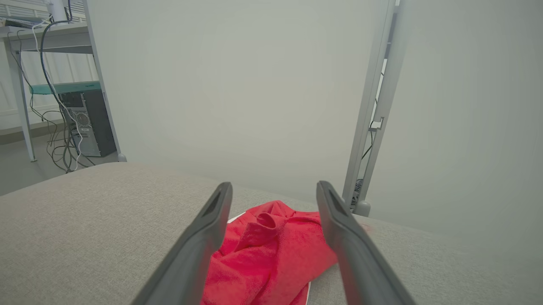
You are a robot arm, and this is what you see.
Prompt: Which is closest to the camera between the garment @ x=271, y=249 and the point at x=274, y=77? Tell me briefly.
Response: The garment @ x=271, y=249, by the look of it.

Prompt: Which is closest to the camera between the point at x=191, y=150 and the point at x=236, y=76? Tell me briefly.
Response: The point at x=236, y=76, by the look of it.

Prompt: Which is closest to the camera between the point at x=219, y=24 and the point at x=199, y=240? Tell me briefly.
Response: The point at x=199, y=240, by the look of it.

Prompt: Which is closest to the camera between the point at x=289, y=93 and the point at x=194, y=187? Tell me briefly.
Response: The point at x=194, y=187, by the look of it.

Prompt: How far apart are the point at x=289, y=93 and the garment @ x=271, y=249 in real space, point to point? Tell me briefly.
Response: About 50.3 cm, straight-line.

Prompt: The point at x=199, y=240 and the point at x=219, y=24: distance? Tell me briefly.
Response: Just about 68.6 cm.

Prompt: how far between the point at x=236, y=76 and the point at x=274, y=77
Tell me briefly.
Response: Somewhere around 12.1 cm.

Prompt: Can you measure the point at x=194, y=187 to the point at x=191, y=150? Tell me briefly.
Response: Just about 39.5 cm.

